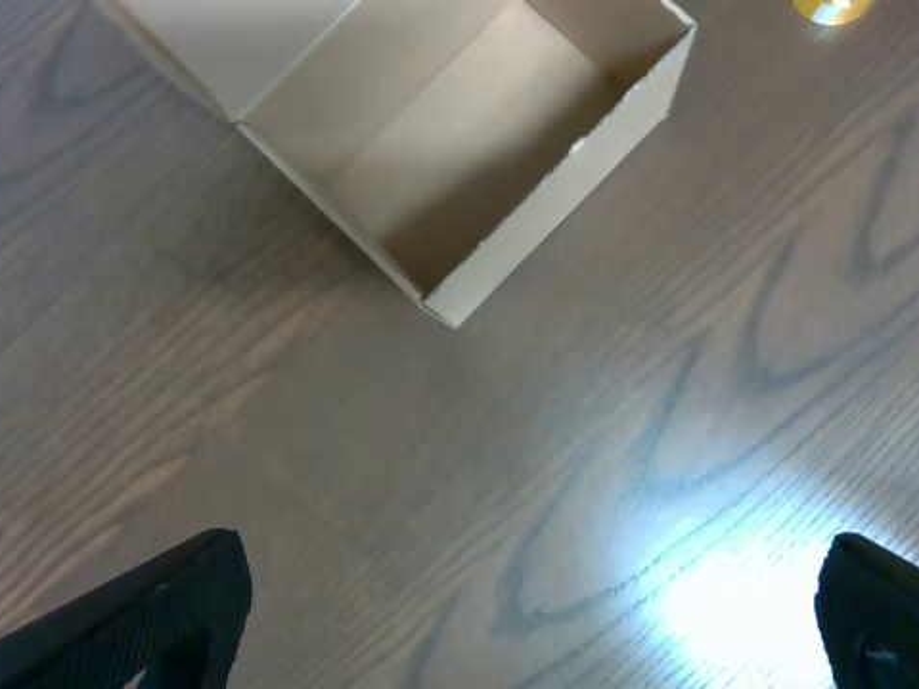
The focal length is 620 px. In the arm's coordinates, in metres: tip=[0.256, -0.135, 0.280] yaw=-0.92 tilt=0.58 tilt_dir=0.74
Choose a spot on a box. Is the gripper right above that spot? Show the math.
Box: at (448, 113)
Spot straight below the gripper: (550, 455)
Error right in the picture: about -0.068 m
Error up in the picture: about 0.220 m
Picture right, in the arm's axes = (cos(yaw), sin(yaw)) = (cos(-0.92), sin(-0.92)) = (0.606, -0.796)
Picture up, in the arm's axes = (-sin(yaw), cos(yaw)) = (0.796, 0.606)
Move = error right * picture right + error up * picture up = -0.068 * (0.606, -0.796) + 0.220 * (0.796, 0.606) = (0.134, 0.187) m
Goal = tip + move = (0.256, -0.135) + (0.134, 0.187) = (0.390, 0.052) m
Length of the move = sqrt(0.134^2 + 0.187^2) = 0.230 m
Lined up (within 0.02 m)? 0.230 >= 0.02, so no
